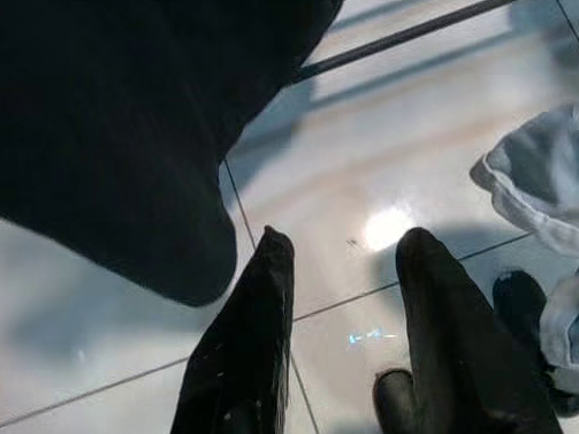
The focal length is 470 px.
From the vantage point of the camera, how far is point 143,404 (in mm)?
623

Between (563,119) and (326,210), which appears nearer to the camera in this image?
(563,119)

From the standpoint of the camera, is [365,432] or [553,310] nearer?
[553,310]

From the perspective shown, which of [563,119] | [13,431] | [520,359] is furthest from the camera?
[13,431]

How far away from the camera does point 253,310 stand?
0.248ft

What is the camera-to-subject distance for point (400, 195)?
2.225 feet

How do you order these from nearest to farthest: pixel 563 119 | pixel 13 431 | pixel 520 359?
pixel 520 359
pixel 563 119
pixel 13 431

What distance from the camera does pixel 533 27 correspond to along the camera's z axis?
2.331 feet

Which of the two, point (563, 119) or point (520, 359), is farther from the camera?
point (563, 119)

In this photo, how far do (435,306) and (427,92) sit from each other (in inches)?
26.72

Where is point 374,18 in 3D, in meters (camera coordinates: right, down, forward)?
(0.135, -0.315, 0.722)

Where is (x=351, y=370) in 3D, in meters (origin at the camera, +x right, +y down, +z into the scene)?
(0.086, 0.213, 0.645)

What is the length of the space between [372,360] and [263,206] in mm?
273

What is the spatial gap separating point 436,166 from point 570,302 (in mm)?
375

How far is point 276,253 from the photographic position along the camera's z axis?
91 millimetres

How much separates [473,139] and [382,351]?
33.7cm

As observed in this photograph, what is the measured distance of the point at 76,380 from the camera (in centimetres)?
63.5

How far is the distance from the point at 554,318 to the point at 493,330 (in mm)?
319

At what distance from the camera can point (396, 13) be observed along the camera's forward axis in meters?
0.72

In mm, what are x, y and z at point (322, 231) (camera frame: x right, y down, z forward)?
(49, 22, 688)

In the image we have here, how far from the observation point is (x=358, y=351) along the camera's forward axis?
65.2 centimetres

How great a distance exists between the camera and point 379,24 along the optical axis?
0.72 m
